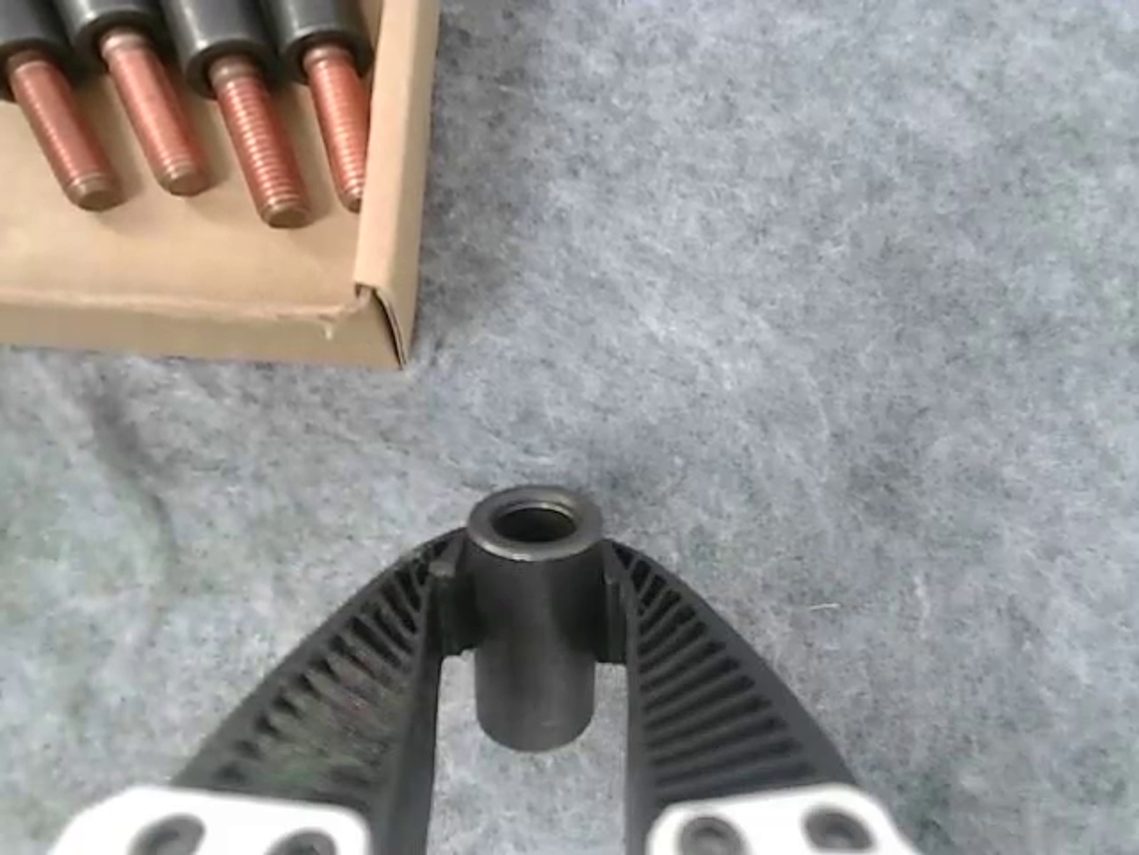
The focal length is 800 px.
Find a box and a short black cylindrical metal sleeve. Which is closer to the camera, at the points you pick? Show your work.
Box: at (161, 275), depth ≈ 16.2 cm
Short black cylindrical metal sleeve: at (531, 556), depth ≈ 11.1 cm
Comparison: 11.1 < 16.2
Answer: short black cylindrical metal sleeve
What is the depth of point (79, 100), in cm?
16.9
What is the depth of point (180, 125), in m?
0.161
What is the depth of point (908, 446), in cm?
16.3
